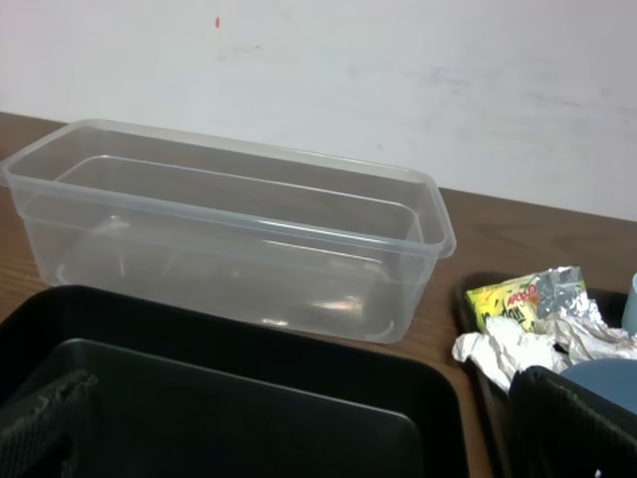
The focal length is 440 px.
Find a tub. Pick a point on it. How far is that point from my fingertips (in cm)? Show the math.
Where the fingertips would meet: at (300, 392), depth ≈ 9.5 cm
Tub: at (221, 226), depth ≈ 30.4 cm
Ahead = object depth - fingertip depth = 30.4 - 9.5 = 20.9 cm
Right of the fingertips ≈ -5.8 cm
Down from the fingertips ≈ -4.2 cm
Straight-line distance = √(ahead² + right² + down²) = √(20.9² + (-5.8)² + (-4.2)²) = 22.1 cm
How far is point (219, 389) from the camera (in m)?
0.276
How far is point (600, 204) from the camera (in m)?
0.590
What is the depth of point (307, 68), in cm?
54.2
